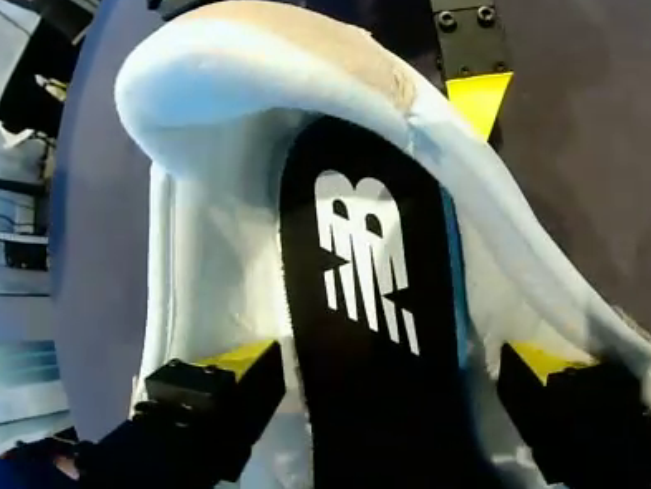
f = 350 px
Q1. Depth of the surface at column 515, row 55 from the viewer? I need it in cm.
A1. 12.5 centimetres.

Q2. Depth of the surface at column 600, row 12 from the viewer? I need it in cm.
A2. 10.5 centimetres.

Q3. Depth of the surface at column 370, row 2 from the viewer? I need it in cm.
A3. 15.6 centimetres.

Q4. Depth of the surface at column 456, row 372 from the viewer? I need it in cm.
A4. 11.0 centimetres.

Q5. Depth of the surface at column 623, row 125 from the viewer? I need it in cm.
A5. 10.3 centimetres.

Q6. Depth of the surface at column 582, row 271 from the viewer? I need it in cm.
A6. 11.1 centimetres.

